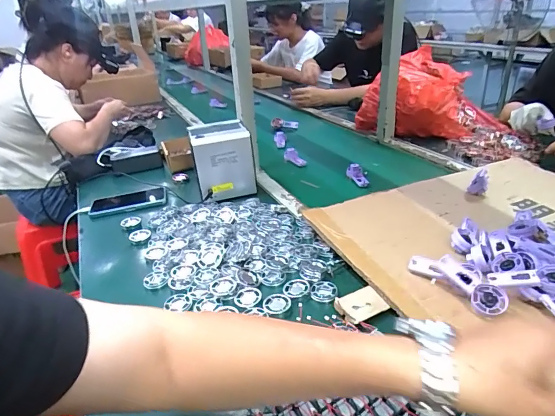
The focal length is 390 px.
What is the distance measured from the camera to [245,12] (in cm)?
87.9

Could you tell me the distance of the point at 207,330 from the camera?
35.6 cm

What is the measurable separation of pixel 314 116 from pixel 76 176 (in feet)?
2.861

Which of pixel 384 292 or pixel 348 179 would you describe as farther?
pixel 348 179

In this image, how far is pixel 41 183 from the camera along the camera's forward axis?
1362 millimetres

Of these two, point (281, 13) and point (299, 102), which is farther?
point (281, 13)

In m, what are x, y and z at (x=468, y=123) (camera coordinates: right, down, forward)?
(0.600, -0.266, 1.232)

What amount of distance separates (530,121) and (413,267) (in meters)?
0.756

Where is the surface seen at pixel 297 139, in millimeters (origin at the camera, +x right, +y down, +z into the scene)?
(67, -226, 1302)

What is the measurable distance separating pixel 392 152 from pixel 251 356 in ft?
2.952

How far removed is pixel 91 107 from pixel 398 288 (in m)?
1.447

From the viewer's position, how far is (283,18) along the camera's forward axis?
7.743 feet

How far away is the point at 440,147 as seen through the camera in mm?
1112

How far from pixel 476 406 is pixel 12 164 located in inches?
59.07

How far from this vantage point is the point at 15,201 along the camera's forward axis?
4.473ft

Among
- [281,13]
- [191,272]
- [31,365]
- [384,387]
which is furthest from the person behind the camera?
[281,13]

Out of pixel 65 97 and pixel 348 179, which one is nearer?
pixel 348 179

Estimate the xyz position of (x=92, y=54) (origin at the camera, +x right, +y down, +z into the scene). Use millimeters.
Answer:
(-659, -546, 1405)

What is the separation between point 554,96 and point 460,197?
2.310ft

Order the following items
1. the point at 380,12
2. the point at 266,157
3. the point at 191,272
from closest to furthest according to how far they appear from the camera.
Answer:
the point at 191,272
the point at 266,157
the point at 380,12

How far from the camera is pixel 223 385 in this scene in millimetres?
341

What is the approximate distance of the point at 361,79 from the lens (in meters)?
1.927

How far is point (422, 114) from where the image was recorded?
3.714 ft
